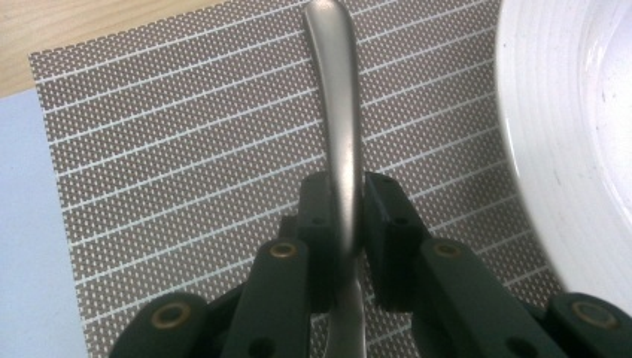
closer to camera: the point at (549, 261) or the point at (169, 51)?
point at (549, 261)
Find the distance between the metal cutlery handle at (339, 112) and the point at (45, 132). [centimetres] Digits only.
10.5
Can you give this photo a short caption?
A robot gripper holds a piece of metal cutlery by its handle above a striped woven mat.
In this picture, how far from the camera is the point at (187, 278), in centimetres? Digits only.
10.5
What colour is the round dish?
White
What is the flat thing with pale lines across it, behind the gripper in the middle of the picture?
It looks like a brown and white woven placemat.
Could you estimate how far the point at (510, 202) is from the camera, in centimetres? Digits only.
11.2
